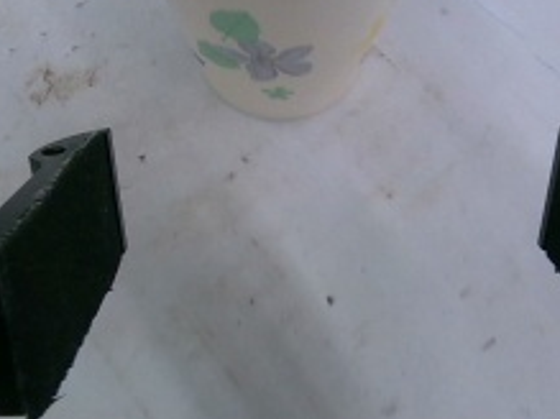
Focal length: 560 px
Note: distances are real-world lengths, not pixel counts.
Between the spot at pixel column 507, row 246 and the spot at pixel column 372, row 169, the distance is 44 millimetres.
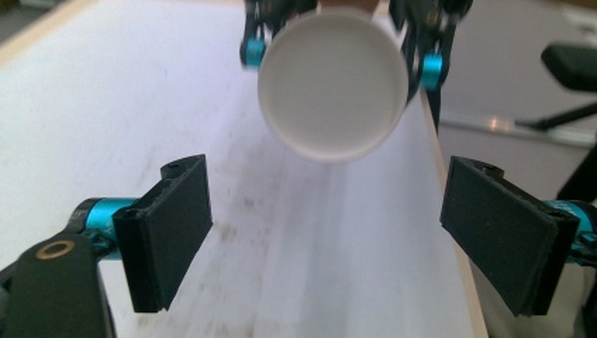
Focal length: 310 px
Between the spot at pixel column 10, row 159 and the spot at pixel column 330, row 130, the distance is 306 millimetres.
